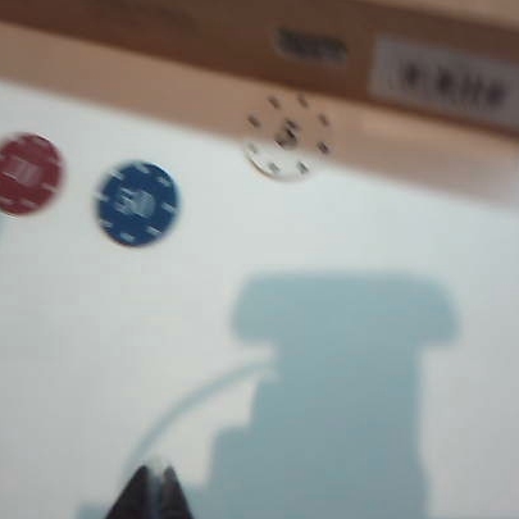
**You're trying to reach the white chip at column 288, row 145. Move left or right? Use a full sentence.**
Aligning the TCP with the white chip at column 288, row 145 requires a shift to the right.

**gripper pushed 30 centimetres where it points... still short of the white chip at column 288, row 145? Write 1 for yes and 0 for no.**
0

